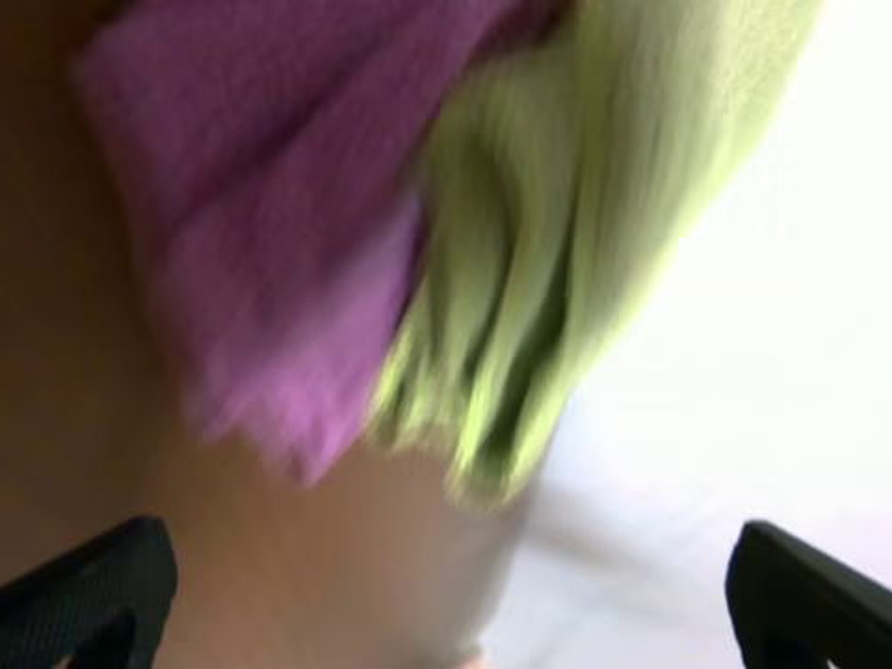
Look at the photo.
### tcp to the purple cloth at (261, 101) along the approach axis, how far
Around 0.045 metres.

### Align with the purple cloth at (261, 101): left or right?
Left.

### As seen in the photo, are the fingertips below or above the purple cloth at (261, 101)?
Below.

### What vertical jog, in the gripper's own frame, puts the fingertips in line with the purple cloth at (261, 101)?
0.063 metres up.

